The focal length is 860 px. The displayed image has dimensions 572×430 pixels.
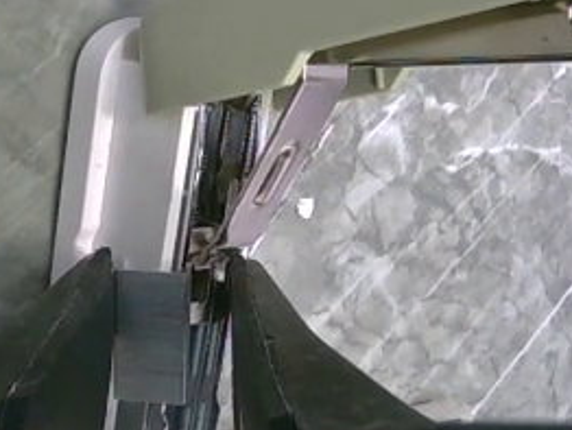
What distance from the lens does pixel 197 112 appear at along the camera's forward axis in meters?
0.14

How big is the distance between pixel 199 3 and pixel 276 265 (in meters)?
0.10

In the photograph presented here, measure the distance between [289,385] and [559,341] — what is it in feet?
1.04

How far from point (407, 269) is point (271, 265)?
6.5 cm

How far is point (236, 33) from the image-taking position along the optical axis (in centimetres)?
12.6

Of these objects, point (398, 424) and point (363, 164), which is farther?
point (363, 164)

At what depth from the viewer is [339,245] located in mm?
234

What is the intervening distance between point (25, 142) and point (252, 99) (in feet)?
0.14

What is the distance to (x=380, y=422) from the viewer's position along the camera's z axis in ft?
0.26

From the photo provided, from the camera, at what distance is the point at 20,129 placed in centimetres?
14.8

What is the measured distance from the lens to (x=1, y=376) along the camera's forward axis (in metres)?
0.09

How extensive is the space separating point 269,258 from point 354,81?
0.08m

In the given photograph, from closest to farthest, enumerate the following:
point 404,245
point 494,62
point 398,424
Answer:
point 398,424, point 494,62, point 404,245

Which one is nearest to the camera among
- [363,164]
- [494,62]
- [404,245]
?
[494,62]

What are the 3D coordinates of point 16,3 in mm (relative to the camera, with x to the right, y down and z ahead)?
(-46, -36, 140)

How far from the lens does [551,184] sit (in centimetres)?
32.9

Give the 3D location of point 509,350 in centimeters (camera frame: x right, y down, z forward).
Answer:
(8.5, 5.1, 34.3)

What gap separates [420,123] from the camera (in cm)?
24.8

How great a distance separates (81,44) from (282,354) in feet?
0.26

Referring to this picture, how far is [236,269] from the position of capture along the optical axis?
135 mm

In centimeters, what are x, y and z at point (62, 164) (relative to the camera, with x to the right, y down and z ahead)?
(-4.2, -0.9, 15.7)

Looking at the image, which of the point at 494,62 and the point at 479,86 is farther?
the point at 479,86
